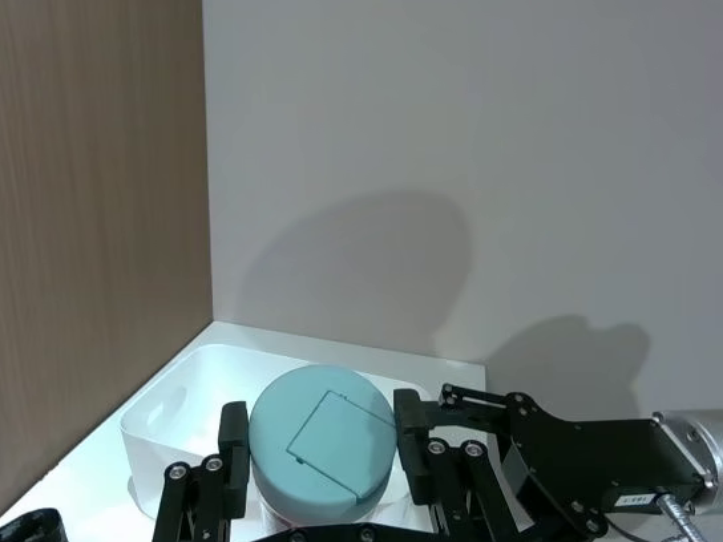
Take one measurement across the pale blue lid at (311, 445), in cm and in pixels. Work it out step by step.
True size ≈ 4.7 cm
Edges: (250, 445), (395, 445)
Size in the image = 395 - 250 = 145 px
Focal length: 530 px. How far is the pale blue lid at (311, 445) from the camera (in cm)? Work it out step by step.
Depth = focal length * true size / size in the image = 530 * 4.7 / 145 = 17.2 cm
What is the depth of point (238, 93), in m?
0.839
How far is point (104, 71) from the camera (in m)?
0.629
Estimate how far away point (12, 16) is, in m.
0.498
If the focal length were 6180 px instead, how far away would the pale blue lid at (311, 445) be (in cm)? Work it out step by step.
Depth = focal length * true size / size in the image = 6180 * 4.7 / 145 = 200.3 cm
